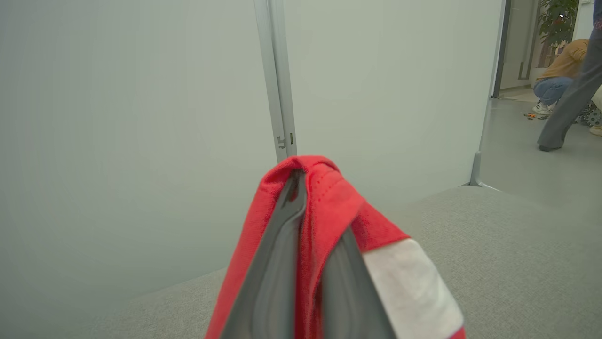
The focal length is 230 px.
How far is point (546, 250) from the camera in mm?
333

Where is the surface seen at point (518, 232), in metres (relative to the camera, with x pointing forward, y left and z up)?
(0.377, -0.377, -0.120)

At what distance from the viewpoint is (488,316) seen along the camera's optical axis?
0.250 metres

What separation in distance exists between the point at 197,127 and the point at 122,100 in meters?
0.155

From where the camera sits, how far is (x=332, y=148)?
72.5cm

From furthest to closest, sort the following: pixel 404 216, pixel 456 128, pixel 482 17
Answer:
pixel 456 128 → pixel 482 17 → pixel 404 216

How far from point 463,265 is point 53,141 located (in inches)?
30.01

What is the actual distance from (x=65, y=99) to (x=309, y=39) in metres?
0.550

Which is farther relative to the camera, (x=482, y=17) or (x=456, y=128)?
(x=456, y=128)

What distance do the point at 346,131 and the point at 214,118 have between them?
1.290ft

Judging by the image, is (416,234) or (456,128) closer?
(416,234)

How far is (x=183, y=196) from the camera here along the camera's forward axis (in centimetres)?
57.2

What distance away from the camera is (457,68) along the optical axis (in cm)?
84.8

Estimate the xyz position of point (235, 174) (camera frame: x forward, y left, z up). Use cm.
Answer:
(61.0, 17.0, -3.1)

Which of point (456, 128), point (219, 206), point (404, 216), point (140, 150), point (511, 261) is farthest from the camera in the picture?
point (456, 128)

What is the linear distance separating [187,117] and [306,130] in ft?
1.032

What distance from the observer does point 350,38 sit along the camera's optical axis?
64.6cm

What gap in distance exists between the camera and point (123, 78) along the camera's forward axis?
45.8 cm

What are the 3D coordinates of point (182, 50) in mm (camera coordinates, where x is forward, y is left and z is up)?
(486, 252, 241)

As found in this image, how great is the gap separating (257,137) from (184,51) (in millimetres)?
250

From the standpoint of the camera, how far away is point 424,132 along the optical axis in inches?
34.44

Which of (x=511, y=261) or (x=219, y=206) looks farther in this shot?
(x=219, y=206)

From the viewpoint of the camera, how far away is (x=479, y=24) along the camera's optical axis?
78.5 cm
